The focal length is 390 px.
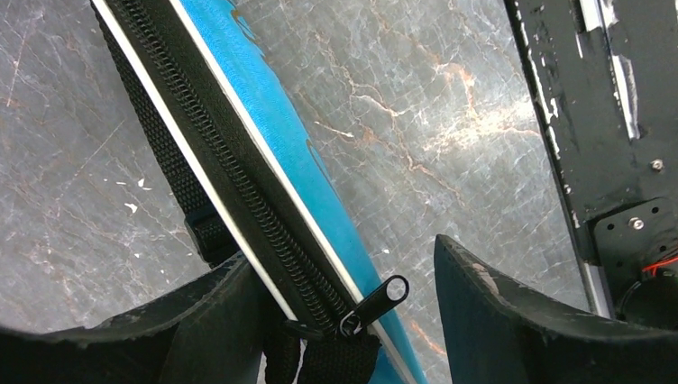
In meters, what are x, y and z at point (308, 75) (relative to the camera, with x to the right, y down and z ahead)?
(-0.024, -0.093, 0.313)

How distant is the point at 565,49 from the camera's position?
11.79 inches

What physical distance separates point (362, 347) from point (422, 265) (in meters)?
0.24

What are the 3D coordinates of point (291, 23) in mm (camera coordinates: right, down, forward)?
(-36, -129, 303)

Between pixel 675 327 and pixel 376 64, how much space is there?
31.6 cm

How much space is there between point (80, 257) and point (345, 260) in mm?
337

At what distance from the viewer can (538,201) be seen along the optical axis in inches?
13.25

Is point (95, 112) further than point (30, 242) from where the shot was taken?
No

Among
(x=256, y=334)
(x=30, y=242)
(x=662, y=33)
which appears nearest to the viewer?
(x=256, y=334)

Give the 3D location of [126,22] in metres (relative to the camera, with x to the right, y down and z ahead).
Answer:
(-0.062, -0.050, 0.117)

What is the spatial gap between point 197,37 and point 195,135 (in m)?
0.03

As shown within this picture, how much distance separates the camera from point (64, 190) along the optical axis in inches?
13.67

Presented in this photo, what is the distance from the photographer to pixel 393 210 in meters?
0.34

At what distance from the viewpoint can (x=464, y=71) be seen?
30.8cm

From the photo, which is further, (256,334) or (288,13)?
(288,13)

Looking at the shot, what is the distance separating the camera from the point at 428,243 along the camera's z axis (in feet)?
1.15

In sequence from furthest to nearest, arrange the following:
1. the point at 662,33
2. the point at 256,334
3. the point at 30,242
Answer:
the point at 30,242 > the point at 662,33 > the point at 256,334

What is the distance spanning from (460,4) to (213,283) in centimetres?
28.6

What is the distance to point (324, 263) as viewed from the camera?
124mm

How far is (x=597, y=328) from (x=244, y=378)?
0.279 feet

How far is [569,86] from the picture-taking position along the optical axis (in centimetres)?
30.8

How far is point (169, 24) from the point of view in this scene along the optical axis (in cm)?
12.1
